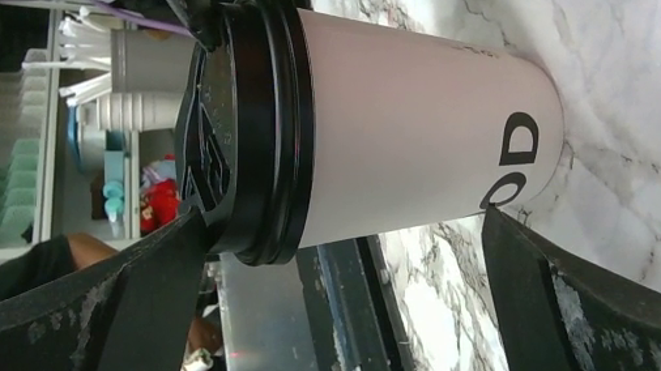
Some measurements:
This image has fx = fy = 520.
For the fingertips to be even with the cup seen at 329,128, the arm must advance 0.01 m.
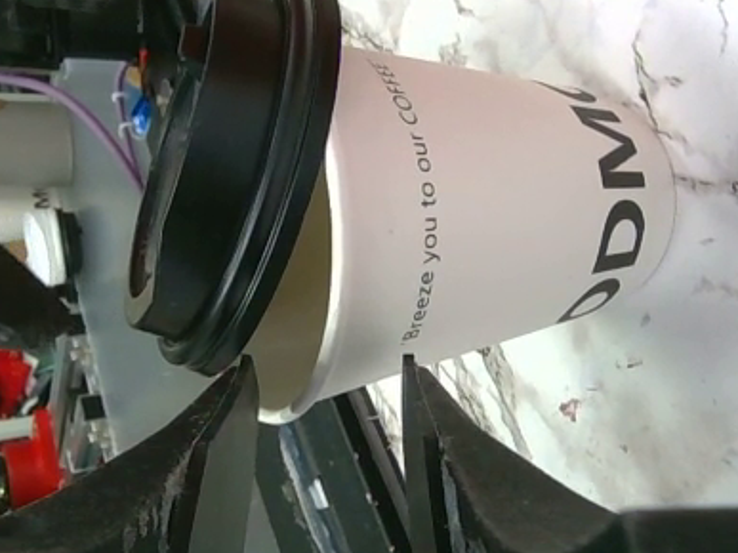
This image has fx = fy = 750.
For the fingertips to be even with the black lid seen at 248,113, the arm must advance 0.03 m.
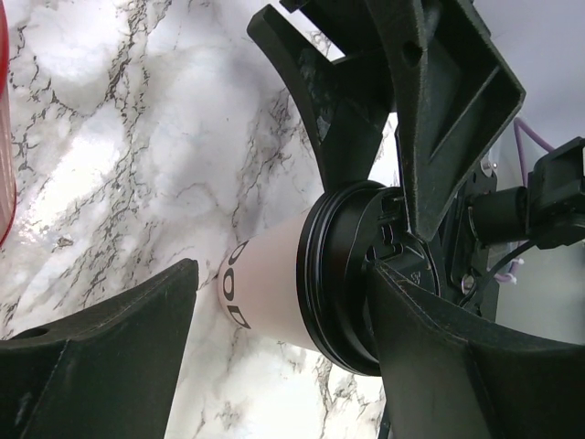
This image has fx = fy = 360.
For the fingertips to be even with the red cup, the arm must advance 0.05 m.
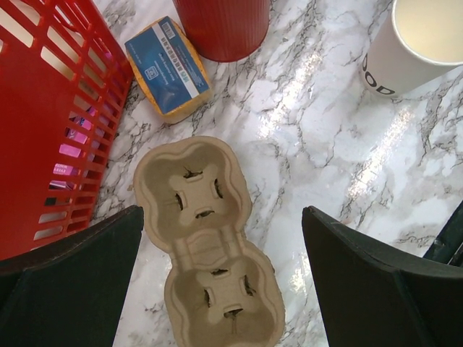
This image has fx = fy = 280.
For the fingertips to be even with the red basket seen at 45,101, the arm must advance 0.10 m.
